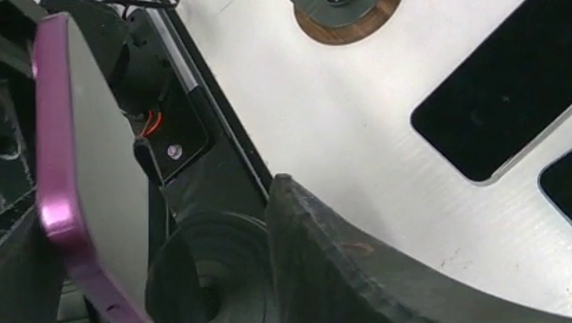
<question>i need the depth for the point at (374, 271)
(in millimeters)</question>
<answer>approximately 91 mm</answer>
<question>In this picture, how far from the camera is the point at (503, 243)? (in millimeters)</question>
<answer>approximately 396 mm</answer>
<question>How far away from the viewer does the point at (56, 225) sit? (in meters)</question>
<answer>approximately 0.106 m</answer>
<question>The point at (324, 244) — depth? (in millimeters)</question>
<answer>approximately 101 mm</answer>
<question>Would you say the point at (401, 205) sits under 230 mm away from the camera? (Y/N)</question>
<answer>N</answer>
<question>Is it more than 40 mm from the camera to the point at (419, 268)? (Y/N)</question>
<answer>Y</answer>
